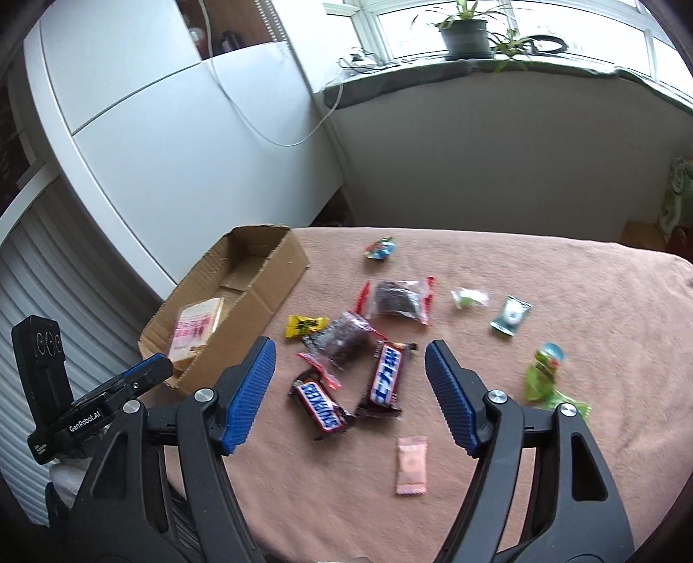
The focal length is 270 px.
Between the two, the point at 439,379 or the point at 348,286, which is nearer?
the point at 439,379

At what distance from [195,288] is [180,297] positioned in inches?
1.22

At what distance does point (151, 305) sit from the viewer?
1.539 ft

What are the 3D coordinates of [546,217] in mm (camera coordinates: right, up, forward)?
(597, 170, 627)

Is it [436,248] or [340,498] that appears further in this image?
[436,248]

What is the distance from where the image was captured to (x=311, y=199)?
732mm

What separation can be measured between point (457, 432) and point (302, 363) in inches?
8.82

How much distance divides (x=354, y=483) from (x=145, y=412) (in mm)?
179

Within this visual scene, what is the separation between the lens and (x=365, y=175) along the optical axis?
824 millimetres

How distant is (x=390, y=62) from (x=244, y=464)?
4.668 ft

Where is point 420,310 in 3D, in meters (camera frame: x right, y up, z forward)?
(0.072, -0.036, 0.258)

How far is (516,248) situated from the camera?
0.28m

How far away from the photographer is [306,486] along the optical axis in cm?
17.4

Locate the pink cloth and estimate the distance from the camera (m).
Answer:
[563, 311], 0.202 m

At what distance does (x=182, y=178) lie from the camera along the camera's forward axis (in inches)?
15.78

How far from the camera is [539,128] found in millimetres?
461

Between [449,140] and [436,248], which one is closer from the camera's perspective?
[436,248]

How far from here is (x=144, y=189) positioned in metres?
0.34
